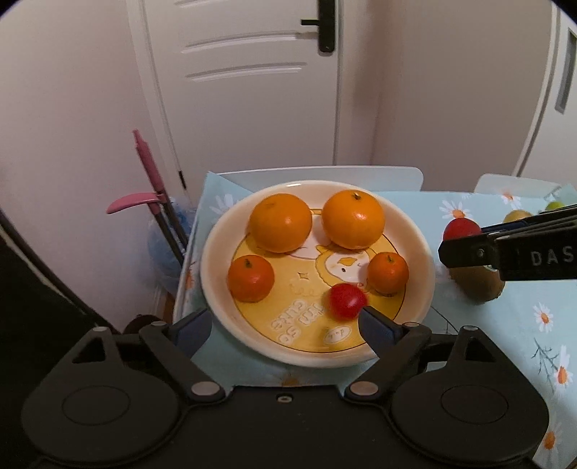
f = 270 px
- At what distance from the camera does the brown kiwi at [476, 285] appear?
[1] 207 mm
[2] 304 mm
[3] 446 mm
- 1
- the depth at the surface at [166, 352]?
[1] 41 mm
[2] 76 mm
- 2
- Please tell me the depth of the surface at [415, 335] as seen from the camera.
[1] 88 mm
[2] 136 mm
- 1
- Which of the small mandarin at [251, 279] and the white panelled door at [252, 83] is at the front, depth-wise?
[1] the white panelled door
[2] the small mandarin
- 2
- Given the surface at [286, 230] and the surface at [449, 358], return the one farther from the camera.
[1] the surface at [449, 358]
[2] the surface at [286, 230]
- 2
